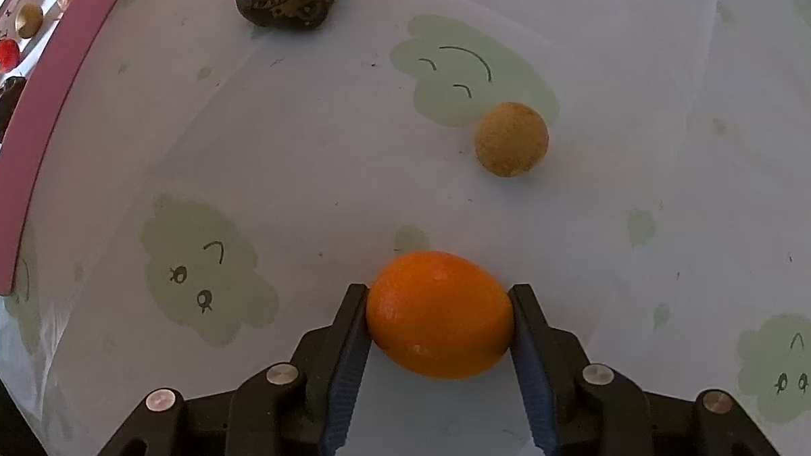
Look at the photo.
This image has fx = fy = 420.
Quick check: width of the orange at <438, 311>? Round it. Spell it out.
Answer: Four centimetres
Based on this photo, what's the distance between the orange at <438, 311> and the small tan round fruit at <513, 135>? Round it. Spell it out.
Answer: Six centimetres
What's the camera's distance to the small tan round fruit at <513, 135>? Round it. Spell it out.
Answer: Twelve centimetres
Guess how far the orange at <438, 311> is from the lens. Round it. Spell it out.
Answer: Ten centimetres
